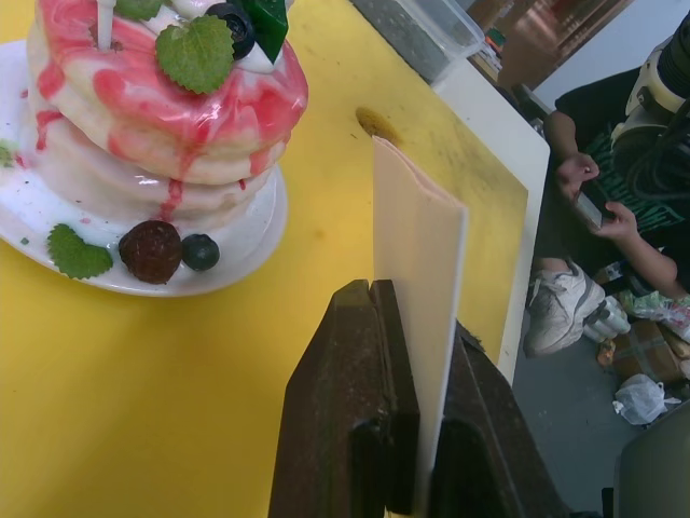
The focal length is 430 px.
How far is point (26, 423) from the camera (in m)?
0.109
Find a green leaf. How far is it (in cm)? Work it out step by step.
Location: (192, 53)
Edge pixels: (162, 67), (232, 46)
Span in the image = √((232 - 162)² + (67 - 46)²) = 73 px
Actual span ≈ 1.8 cm
Depth = focal length · actual span / span in the image = 430 · 1.8 / 73 = 10.6 cm
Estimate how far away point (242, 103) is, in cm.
11.7
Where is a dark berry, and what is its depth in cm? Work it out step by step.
Location: (152, 247)
Edge pixels: (136, 225), (170, 276)
Span in the image = √((170 - 136)² + (276 - 225)²) = 61 px
Actual span ≈ 1.8 cm
Depth = focal length · actual span / span in the image = 430 · 1.8 / 61 = 12.7 cm
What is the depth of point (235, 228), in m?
0.156
